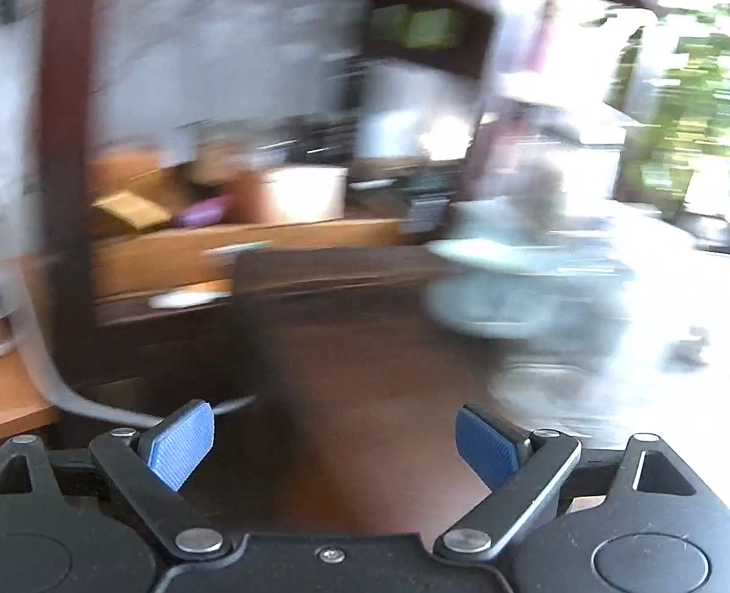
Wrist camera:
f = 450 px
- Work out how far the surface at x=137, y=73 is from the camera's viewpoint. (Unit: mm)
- 556 mm.
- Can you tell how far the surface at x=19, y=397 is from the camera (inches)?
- 14.1 in.
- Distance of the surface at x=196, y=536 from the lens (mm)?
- 54 mm.
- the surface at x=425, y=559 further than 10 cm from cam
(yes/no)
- No.
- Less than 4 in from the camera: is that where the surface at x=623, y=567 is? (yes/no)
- Yes.
